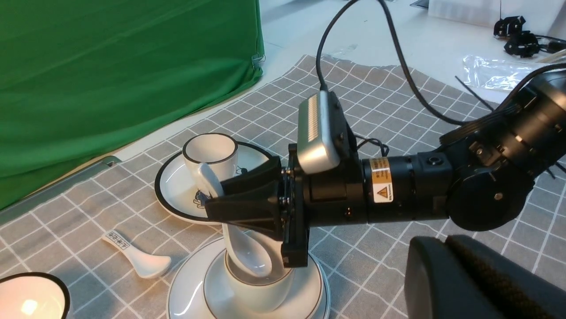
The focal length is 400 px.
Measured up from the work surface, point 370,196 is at 7.5 in.
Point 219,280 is 1.5 in above the work surface.
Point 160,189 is 0.9 in above the work surface.
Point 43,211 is 0.0 in above the work surface.
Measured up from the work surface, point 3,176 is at 1.9 in.
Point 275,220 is 6.3 in above the work surface.
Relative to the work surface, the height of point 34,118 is 4.2 in.
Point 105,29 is 7.7 in above the work surface.
